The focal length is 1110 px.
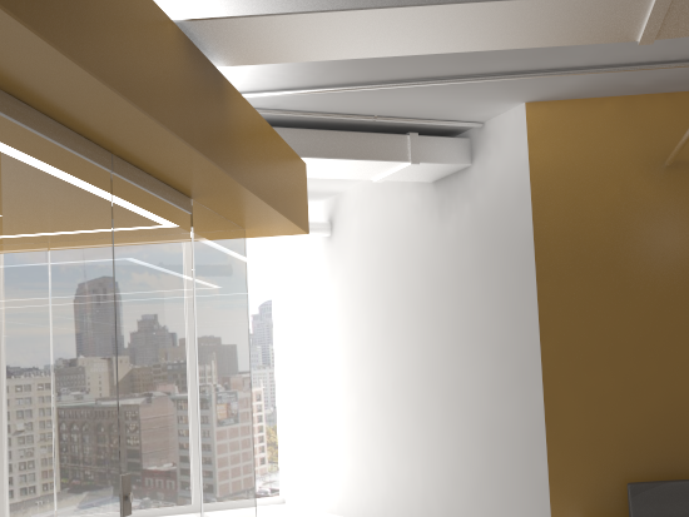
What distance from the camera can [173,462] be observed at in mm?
7780

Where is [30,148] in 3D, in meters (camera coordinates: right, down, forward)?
(-1.59, -0.56, 5.81)

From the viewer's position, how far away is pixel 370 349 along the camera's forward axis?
14.6 metres

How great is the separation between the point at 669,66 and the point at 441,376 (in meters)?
4.60

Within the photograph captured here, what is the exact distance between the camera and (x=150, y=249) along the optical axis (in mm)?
7620

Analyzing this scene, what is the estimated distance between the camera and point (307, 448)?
55.2ft

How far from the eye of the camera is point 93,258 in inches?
258

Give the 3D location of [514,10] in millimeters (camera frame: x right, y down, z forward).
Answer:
(1042, -1521, 6801)

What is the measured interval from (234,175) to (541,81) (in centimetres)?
359

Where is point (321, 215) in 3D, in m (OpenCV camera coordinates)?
(-0.33, -0.62, 16.28)

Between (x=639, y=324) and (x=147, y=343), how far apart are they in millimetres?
5193

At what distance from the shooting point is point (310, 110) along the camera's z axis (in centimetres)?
1098

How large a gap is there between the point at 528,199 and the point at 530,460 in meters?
2.58

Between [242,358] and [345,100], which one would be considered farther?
[345,100]

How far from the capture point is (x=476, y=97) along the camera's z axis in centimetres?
1067

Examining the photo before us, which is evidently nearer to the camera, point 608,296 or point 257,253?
point 608,296

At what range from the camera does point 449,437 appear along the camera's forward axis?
40.9ft

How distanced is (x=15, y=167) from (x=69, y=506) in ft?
5.90

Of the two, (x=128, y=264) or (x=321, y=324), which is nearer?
(x=128, y=264)

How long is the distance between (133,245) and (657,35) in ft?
12.2

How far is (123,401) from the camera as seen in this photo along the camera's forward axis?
22.6ft

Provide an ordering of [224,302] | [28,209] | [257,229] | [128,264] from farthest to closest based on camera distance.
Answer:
1. [257,229]
2. [224,302]
3. [128,264]
4. [28,209]

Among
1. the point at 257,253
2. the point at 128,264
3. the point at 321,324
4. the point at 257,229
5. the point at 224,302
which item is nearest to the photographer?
the point at 128,264
